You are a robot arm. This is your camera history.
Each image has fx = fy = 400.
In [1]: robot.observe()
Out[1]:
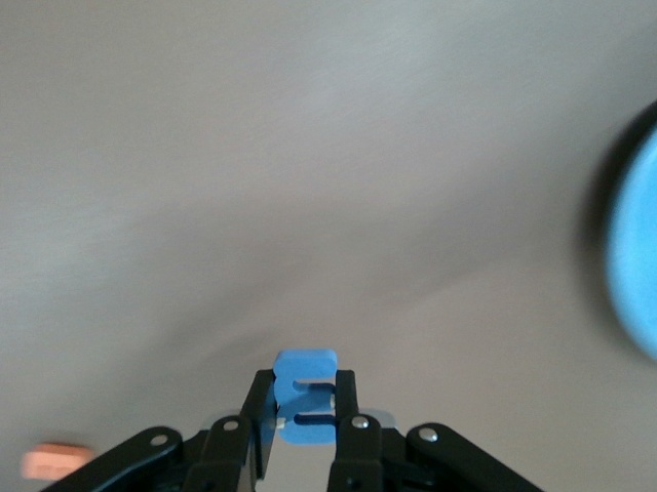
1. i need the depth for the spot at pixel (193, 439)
4.7 inches or so.
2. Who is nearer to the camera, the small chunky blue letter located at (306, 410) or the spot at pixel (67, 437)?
Pretty sure it's the small chunky blue letter located at (306, 410).
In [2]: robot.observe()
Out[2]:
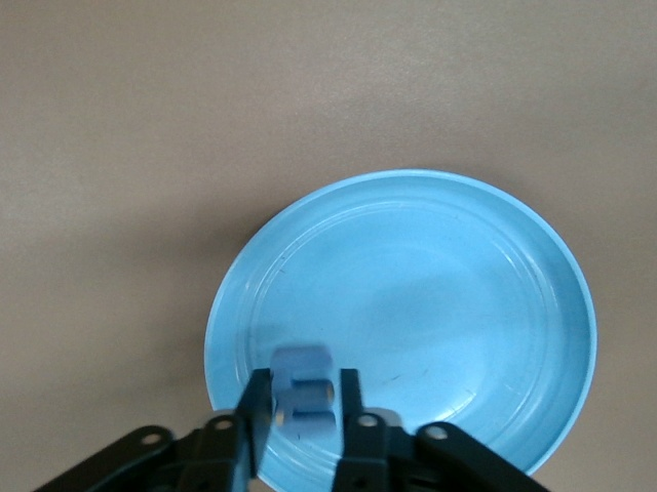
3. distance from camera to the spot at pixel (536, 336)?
Somewhere near 8.3 inches.
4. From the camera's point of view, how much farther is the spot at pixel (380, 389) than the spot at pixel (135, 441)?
Depth difference is 4.7 inches.
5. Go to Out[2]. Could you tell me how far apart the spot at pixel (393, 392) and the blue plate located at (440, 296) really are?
My estimate is 2.4 inches.
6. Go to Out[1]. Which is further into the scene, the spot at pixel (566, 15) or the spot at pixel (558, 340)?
The spot at pixel (558, 340).
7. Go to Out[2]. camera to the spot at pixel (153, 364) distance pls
Roughly 8.8 inches.
